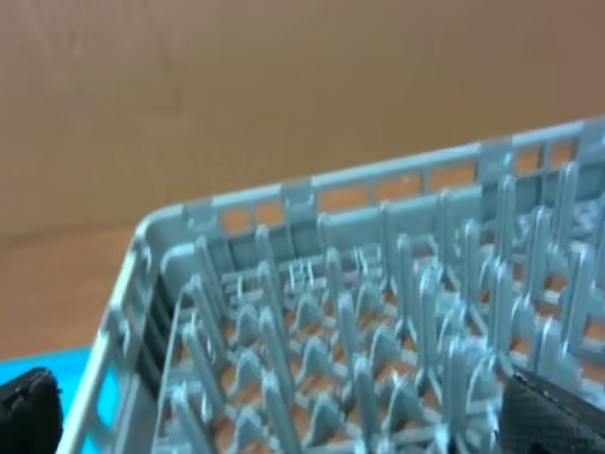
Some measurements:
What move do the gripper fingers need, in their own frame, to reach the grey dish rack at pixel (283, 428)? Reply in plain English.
Along the gripper's own axes, the grey dish rack at pixel (283, 428) is offset from the fingertips by 0.2 centimetres to the right, 15.5 centimetres down and 12.9 centimetres forward.
